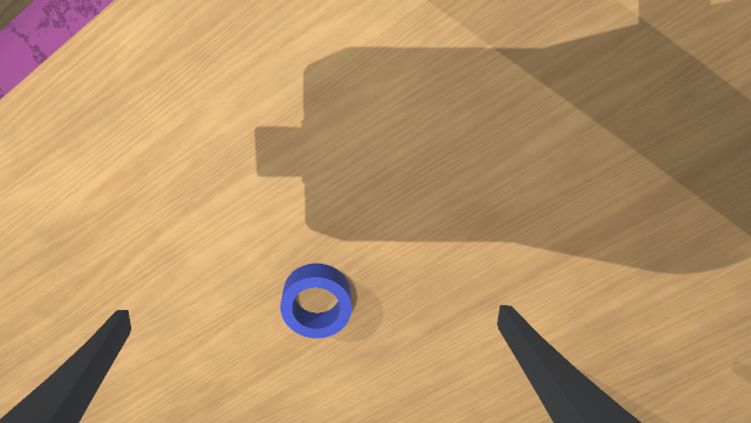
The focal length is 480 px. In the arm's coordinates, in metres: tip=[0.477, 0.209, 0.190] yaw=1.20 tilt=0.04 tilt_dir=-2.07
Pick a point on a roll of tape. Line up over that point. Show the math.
Roll of tape: pixel (316, 320)
Going straight down, the gripper lands at: (325, 157)
Error right in the picture ≈ -0.006 m
Error up in the picture ≈ -0.114 m
Picture right, in the arm's axes = (cos(yaw), sin(yaw)) = (cos(1.20), sin(1.20)) = (0.362, 0.932)
Picture up, in the arm's axes = (-sin(yaw), cos(yaw)) = (-0.932, 0.362)
Move = error right * picture right + error up * picture up = -0.006 * (0.362, 0.932) + (-0.114) * (-0.932, 0.362) = (0.104, -0.047) m
New position = tip + move = (0.477, 0.209) + (0.104, -0.047) = (0.581, 0.162) m
Length of the move = sqrt(0.104^2 + (-0.047)^2) = 0.114 m
Lined up before moving (within 0.02 m)? 0.114 >= 0.02, so no
